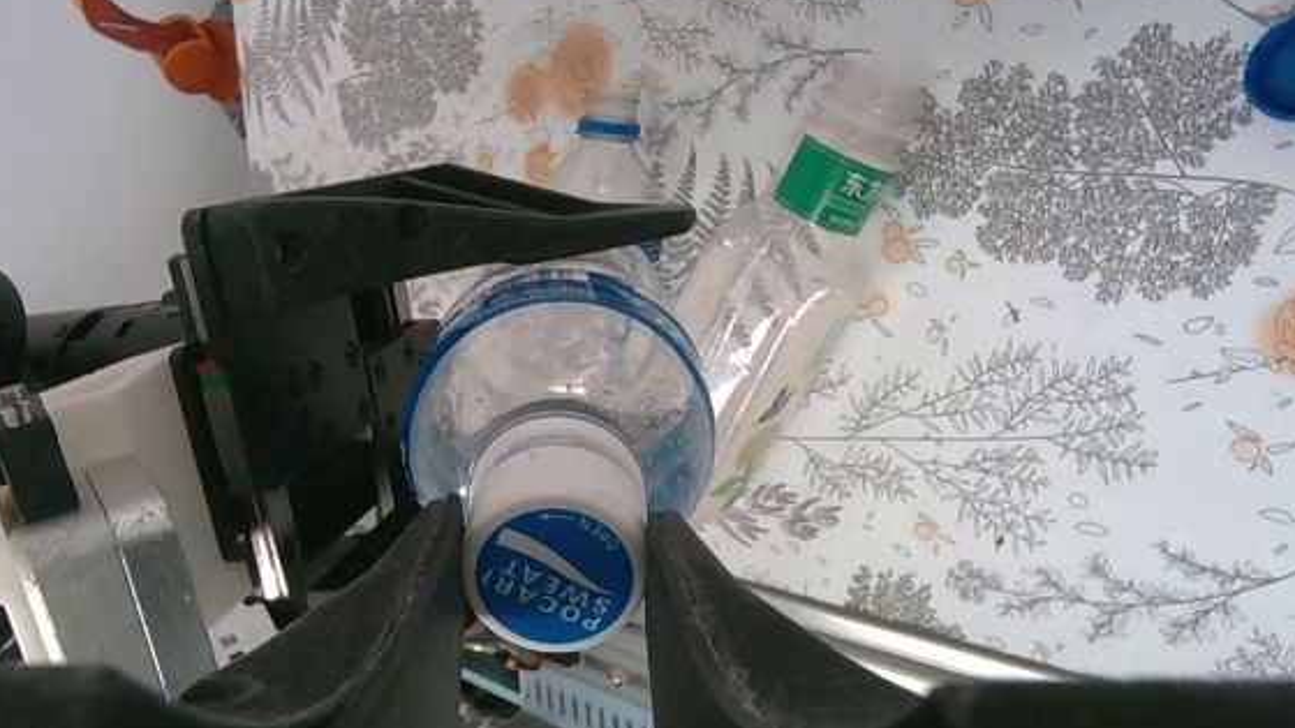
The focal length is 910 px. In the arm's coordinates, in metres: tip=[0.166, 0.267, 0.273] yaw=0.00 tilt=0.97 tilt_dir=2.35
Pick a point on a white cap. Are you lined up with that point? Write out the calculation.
White cap: at (558, 498)
Spot straight below the gripper: (1083, 342)
Gap right in the picture ≈ 0.012 m, after correcting for the viewing angle (in raw pixels, the point is left of the landing spot)
Gap up in the picture ≈ 0.011 m, after correcting for the viewing angle (in raw pixels, the point is below the landing spot)
Picture right, in the arm's axes = (cos(yaw), sin(yaw)) = (cos(0.00), sin(0.00)) = (1.000, 0.000)
Picture up, in the arm's axes = (-sin(yaw), cos(yaw)) = (0.000, 1.000)
Move = gap right * picture right + gap up * picture up = 0.012 * (1.000, 0.000) + 0.011 * (0.000, 1.000) = (0.012, 0.011) m
Goal = tip + move = (0.166, 0.267) + (0.012, 0.011) = (0.178, 0.278) m
Length of the move = sqrt(0.012^2 + 0.011^2) = 0.016 m
Lined up (within 0.02 m)? 0.016 < 0.02, so yes
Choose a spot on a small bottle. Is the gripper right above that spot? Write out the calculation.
Small bottle: at (768, 294)
Spot straight below the gripper: (1083, 342)
Gap right in the picture ≈ -0.132 m
Gap up in the picture ≈ 0.006 m
Picture right, in the arm's axes = (cos(yaw), sin(yaw)) = (cos(0.00), sin(0.00)) = (1.000, 0.000)
Picture up, in the arm's axes = (-sin(yaw), cos(yaw)) = (0.000, 1.000)
Move = gap right * picture right + gap up * picture up = -0.132 * (1.000, 0.000) + 0.006 * (0.000, 1.000) = (-0.132, 0.006) m
Goal = tip + move = (0.166, 0.267) + (-0.132, 0.006) = (0.034, 0.273) m
Length of the move = sqrt((-0.132)^2 + 0.006^2) = 0.132 m
Lined up (within 0.02 m)? 0.132 >= 0.02, so no
